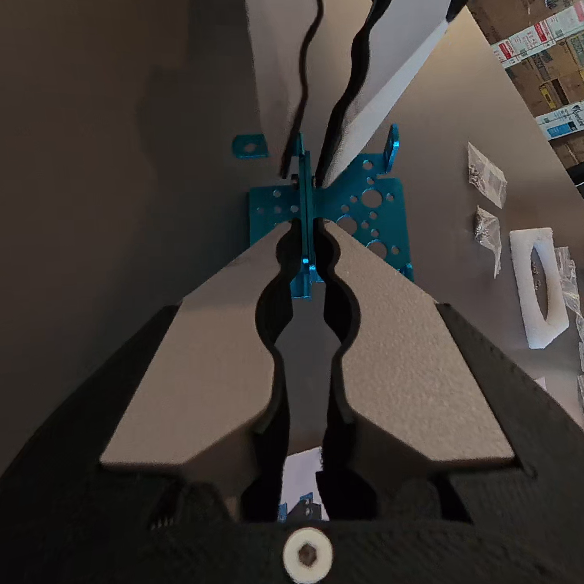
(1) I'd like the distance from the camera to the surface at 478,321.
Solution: 329 mm
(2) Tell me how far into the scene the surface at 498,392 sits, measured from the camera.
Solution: 75 mm
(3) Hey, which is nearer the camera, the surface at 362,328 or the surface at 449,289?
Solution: The surface at 362,328
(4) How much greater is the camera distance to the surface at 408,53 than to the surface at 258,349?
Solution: 38 mm
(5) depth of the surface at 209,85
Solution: 169 mm
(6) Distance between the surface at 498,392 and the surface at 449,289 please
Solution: 239 mm
